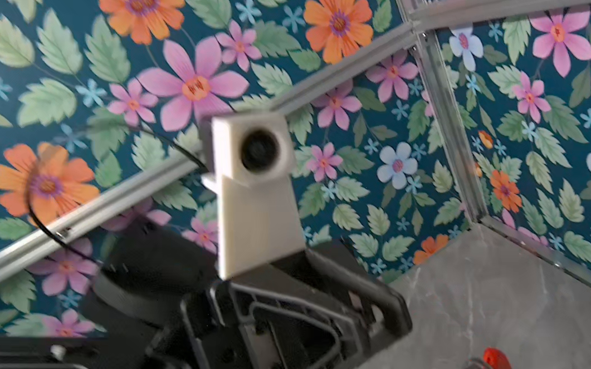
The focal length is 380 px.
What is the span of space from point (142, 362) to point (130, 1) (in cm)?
50.8

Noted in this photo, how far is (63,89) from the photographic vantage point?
24.88 inches

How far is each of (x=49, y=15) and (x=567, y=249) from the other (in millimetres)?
826

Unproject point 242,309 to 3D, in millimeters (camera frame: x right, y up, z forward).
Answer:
(-23, -56, 183)

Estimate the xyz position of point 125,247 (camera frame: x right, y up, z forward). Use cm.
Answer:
(-10.2, -3.9, 26.3)

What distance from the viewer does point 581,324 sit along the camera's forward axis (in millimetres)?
433

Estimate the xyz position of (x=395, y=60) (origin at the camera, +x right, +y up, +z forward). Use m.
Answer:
(0.191, 0.214, 0.698)

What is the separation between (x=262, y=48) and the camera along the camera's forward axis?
66.0 centimetres

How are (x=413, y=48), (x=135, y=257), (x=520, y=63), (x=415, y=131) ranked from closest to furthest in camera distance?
(x=135, y=257), (x=520, y=63), (x=413, y=48), (x=415, y=131)

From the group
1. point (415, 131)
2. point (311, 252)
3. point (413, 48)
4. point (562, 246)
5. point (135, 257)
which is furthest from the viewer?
point (415, 131)

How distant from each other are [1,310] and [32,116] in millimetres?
290

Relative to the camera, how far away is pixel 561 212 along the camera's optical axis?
0.53 meters

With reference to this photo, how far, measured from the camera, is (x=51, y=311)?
69.7cm

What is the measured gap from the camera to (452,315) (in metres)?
0.57

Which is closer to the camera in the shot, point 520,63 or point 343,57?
point 520,63

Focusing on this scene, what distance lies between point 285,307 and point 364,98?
1.946 feet

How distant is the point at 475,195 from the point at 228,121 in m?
0.71

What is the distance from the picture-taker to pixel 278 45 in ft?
2.17

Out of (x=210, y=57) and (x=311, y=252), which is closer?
(x=311, y=252)

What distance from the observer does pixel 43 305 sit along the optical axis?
693 millimetres

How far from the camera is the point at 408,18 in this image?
662 millimetres

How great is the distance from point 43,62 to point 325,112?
39.5cm

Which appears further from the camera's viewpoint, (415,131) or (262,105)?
(415,131)
